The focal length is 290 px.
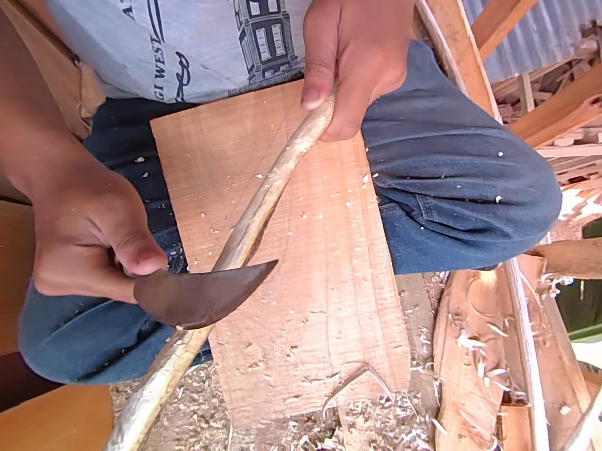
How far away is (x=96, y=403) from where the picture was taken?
38.7cm

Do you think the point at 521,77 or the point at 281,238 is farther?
the point at 521,77

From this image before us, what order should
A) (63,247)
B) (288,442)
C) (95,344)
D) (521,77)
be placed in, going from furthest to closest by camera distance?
(521,77) → (288,442) → (95,344) → (63,247)

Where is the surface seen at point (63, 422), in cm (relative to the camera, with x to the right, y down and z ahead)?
(-28.4, 23.6, 34.1)

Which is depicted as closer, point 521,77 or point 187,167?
point 187,167

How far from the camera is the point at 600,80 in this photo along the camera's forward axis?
1.107 ft

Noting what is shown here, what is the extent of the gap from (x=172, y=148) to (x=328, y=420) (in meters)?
0.431

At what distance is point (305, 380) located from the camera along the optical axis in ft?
0.953

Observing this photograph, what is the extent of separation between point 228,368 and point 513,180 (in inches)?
12.78

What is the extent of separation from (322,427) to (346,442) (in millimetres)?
38

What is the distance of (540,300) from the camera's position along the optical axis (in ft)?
1.455

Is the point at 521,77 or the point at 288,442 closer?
the point at 288,442

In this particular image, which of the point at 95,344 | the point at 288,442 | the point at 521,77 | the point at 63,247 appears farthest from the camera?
the point at 521,77

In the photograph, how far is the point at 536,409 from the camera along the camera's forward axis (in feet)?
1.216

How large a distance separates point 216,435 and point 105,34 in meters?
0.505

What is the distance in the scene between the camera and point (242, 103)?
0.927 ft

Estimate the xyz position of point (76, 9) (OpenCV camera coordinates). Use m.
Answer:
(-0.188, -0.180, 0.238)

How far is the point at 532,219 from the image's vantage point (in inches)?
9.87

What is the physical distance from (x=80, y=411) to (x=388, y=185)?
1.534 ft

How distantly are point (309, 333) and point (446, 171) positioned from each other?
20.6 centimetres

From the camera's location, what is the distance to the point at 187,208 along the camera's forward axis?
0.943ft

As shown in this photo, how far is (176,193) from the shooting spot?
0.941ft

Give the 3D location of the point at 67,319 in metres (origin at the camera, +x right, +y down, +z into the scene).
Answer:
(-0.210, 0.084, 0.257)
